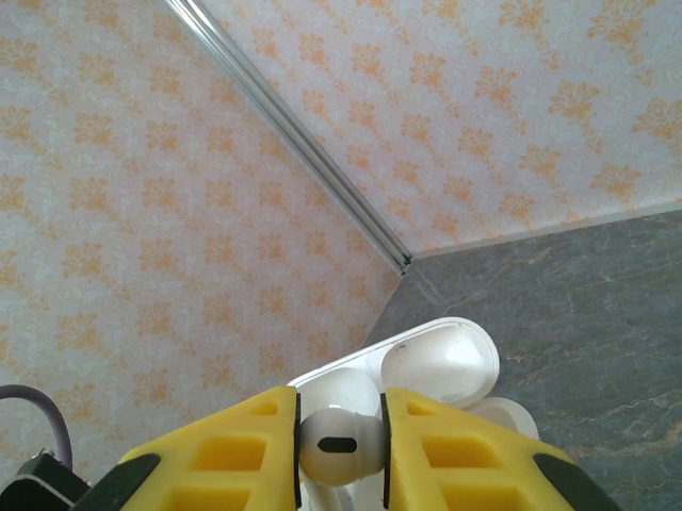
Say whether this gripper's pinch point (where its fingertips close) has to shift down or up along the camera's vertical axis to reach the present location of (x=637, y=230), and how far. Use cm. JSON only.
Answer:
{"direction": "up", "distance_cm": 6.1}

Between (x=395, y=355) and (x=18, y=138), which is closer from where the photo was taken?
(x=395, y=355)

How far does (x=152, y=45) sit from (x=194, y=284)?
1.275 ft

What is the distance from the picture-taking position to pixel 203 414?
62.1 centimetres

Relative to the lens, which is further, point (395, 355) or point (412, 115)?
point (412, 115)

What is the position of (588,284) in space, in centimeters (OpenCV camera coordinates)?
(28.7, 3.9, 48.8)

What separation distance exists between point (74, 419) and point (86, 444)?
3.6cm

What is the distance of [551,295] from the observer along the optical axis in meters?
0.52

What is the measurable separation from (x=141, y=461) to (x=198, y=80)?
74.4 centimetres

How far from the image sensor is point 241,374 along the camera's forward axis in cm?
66.6

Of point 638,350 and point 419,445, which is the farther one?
point 638,350

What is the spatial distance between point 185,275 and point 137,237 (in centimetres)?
8.7

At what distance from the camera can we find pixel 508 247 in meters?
0.65

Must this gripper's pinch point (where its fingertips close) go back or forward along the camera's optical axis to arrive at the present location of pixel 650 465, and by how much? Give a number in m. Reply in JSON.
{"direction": "forward", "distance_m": 0.228}

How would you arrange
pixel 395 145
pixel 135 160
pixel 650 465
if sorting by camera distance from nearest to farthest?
pixel 650 465 < pixel 135 160 < pixel 395 145

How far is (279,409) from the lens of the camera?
0.262 feet

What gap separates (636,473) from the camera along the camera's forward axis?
0.32m

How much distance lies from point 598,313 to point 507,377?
0.12 meters

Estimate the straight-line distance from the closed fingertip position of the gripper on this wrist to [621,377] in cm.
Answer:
39.7

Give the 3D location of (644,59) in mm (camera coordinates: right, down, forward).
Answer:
(312, -202, 431)

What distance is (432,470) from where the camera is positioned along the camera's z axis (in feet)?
0.20

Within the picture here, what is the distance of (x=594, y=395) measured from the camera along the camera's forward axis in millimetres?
389

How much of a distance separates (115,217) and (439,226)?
0.54m

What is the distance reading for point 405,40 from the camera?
55.5cm

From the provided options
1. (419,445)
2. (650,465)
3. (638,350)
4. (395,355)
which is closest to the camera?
(419,445)

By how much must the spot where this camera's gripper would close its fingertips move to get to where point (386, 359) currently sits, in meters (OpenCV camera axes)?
(0.011, -0.005, 0.025)

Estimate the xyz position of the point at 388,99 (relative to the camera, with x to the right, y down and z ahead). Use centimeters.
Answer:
(6.6, -23.4, 63.6)
